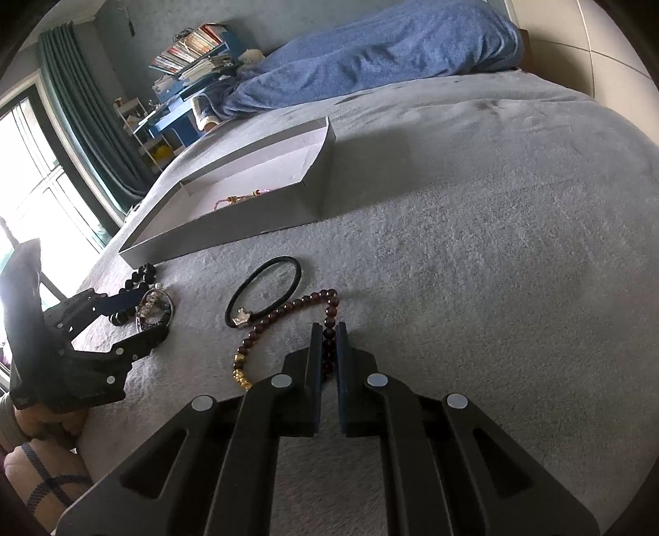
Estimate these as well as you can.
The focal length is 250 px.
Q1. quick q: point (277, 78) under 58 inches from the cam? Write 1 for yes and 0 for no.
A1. 1

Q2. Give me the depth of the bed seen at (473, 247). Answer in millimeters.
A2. 127 millimeters or so.

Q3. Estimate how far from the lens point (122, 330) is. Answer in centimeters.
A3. It's 20.1 centimeters away.

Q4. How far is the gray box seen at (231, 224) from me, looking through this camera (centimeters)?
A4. Approximately 20.6 centimeters.

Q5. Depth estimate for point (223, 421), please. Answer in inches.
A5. Point (223, 421) sits about 2.5 inches away.

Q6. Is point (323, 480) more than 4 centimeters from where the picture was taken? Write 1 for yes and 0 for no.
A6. 1

